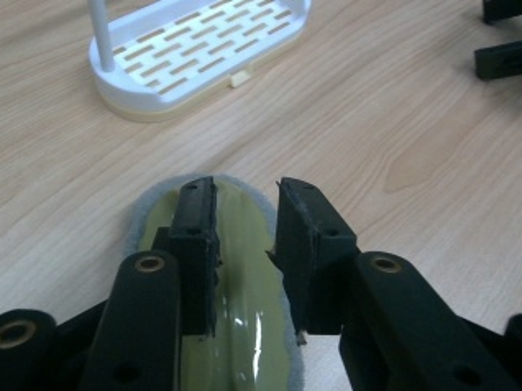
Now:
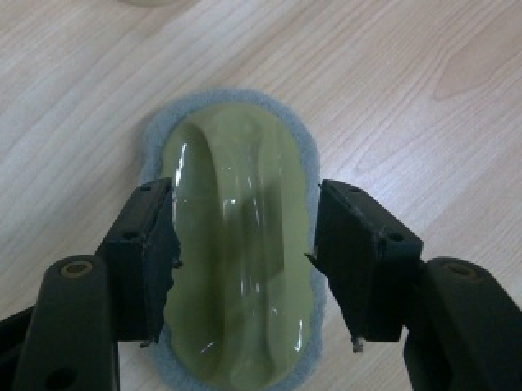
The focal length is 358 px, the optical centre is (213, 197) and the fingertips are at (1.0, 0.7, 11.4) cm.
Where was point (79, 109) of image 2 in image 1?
[80, 193]
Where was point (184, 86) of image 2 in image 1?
[170, 178]
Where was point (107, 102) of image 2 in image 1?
[104, 189]
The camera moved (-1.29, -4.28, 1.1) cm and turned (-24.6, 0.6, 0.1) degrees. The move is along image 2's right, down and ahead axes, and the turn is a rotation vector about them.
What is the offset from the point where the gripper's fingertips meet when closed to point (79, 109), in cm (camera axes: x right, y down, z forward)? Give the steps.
In image 1: (80, 193)
Lens distortion: small
Without the rotation = (80, 193) rotated by (24.6, -0.6, -0.1) degrees = (61, 28)
Parallax in y = 28 - 109 = -81 px
Pixels from centre = 28 - 197 = -169 px
Depth = (focal length * move down - pixels from centre * move ahead) / parallax = (358 * (-4.28) - (-169) * 1.1) / (-81) = (-1532.24 - (-185.9)) / (-81) = -1346.34 / (-81) = 16.6 cm
Right of the camera = (x - centre x) * depth / focal length = (79 - 213) * 16.6 / 358 = -6.2 cm
Down from the camera = (y - centre y) * depth / focal length = (109 - 197) * 16.6 / 358 = -4.1 cm
Offset = (right, down, depth) - fingertips = (-6.2, -4.1, 16.6) - (1.0, 0.7, 11.4) = (-7.2, -4.8, 5.2) cm
Between the fingers? no
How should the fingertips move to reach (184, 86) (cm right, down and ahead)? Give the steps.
In image 1: (170, 178)
Lens distortion: small
Without the rotation = (170, 178) rotated by (24.6, -0.6, -0.1) degrees = (160, 9)
Parallax in y = 9 - 86 = -77 px
Pixels from centre = 9 - 197 = -188 px
Depth = (focal length * move down - pixels from centre * move ahead) / parallax = (358 * (-4.28) - (-188) * 1.1) / (-77) = (-1532.24 - (-206.8)) / (-77) = -1325.44 / (-77) = 17.2 cm
Right of the camera = (x - centre x) * depth / focal length = (184 - 213) * 17.2 / 358 = -1.4 cm
Down from the camera = (y - centre y) * depth / focal length = (86 - 197) * 17.2 / 358 = -5.3 cm
Offset = (right, down, depth) - fingertips = (-1.4, -5.3, 17.2) - (1.0, 0.7, 11.4) = (-2.4, -6.0, 5.8) cm
Between the fingers? no
